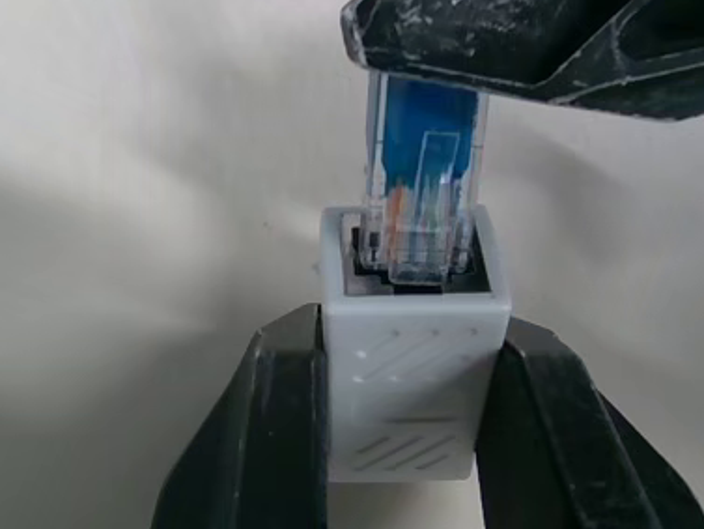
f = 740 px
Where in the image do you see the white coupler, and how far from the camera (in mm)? (413, 346), 83 millimetres
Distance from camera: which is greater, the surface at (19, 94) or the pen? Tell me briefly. No pen in view, so I can't say.
